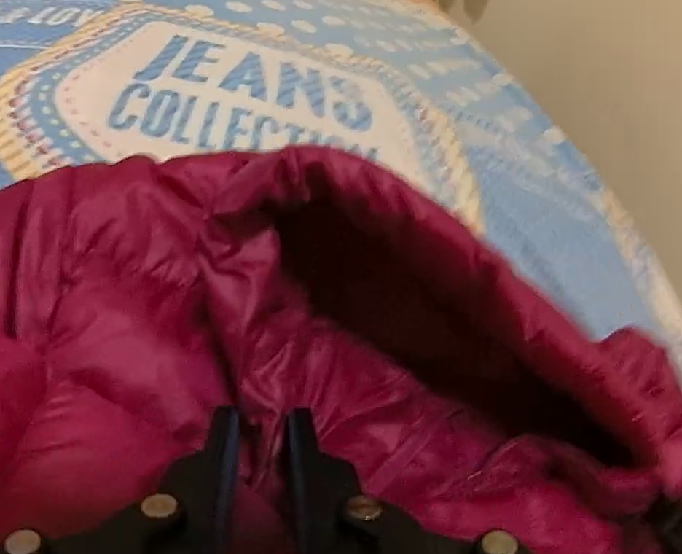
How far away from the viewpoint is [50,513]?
7.4 cm

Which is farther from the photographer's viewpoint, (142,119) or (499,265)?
(142,119)

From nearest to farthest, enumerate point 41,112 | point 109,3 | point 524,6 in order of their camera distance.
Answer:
point 41,112
point 109,3
point 524,6

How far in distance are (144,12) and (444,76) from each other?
33.9 cm

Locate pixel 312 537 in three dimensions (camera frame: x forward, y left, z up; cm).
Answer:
(7.0, 0.4, -4.6)

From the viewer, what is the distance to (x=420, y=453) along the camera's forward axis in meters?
0.14

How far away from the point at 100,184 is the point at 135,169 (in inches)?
0.55

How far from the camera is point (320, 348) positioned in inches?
5.74

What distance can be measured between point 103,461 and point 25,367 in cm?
3.3

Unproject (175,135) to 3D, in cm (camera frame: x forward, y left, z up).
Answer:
(22.1, 8.6, 7.7)

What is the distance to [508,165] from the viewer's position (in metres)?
0.39

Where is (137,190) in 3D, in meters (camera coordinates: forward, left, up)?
(0.137, 0.067, 0.030)

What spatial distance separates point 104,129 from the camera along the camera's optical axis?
0.20m

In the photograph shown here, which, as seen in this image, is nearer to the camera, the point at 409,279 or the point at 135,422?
the point at 135,422

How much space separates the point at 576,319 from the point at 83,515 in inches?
11.58

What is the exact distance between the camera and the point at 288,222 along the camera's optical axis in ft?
0.48

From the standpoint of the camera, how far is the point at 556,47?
1452 mm

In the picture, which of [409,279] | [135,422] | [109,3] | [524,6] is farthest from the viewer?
[524,6]

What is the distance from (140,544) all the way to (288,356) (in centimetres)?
8.3

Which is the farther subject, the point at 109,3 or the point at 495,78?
the point at 495,78

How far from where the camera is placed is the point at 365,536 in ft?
0.23

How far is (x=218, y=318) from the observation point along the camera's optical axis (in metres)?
0.13

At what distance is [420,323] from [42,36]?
32.4 cm
